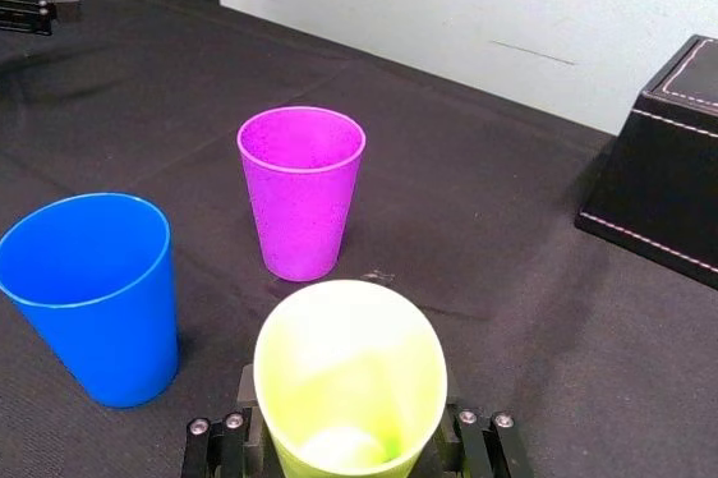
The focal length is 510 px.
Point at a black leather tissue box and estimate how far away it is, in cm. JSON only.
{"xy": [666, 168], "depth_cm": 27.8}
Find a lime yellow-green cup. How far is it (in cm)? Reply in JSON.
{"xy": [349, 384], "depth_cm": 19.0}
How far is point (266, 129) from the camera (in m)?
0.273
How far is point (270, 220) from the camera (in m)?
0.256
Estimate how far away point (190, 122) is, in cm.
42.1
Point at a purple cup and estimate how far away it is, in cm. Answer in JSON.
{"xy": [298, 191], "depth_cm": 23.4}
